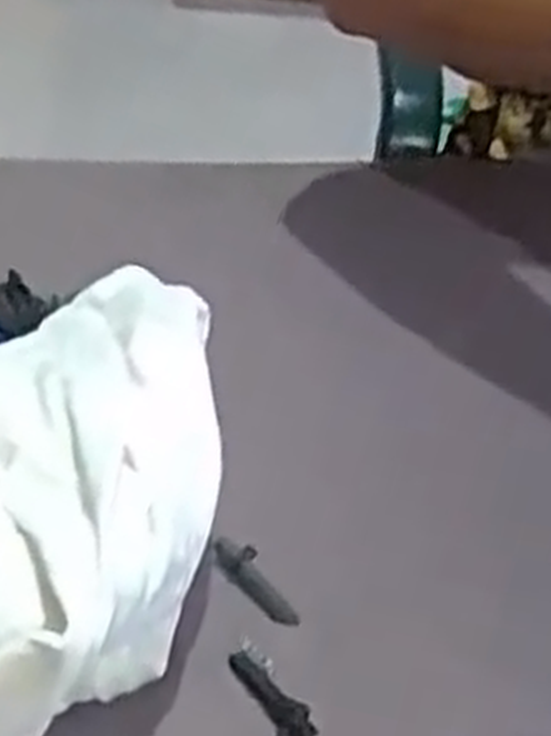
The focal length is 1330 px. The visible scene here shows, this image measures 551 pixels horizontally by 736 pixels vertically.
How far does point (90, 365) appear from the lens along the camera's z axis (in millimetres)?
394

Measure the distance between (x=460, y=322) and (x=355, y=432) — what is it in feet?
0.30

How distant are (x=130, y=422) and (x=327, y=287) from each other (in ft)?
0.63

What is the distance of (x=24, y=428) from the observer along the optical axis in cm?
37.2

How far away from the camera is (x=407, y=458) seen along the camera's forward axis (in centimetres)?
46.7

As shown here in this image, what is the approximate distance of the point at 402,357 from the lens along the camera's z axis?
20.41 inches

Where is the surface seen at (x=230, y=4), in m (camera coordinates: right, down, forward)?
(-0.070, -0.552, 2.045)

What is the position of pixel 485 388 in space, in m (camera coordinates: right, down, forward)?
(0.077, 0.008, 0.498)

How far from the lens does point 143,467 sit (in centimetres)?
36.6

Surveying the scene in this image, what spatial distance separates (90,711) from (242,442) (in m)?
0.15

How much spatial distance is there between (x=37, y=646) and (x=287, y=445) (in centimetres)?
18.1

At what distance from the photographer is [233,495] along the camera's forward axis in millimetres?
467

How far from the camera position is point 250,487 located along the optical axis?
46.9 cm

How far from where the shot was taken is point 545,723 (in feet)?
1.27

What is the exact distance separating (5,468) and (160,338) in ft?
0.28

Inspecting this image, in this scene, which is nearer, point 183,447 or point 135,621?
point 135,621

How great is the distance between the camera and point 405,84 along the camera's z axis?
2.340 ft

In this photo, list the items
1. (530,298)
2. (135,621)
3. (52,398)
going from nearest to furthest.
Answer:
(135,621) < (52,398) < (530,298)

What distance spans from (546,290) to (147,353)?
204 mm

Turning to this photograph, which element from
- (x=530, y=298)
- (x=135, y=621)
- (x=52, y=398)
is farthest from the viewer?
(x=530, y=298)

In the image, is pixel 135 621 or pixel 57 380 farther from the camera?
pixel 57 380

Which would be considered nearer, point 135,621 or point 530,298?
point 135,621

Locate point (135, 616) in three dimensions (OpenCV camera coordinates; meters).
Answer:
(-0.036, 0.064, 0.340)
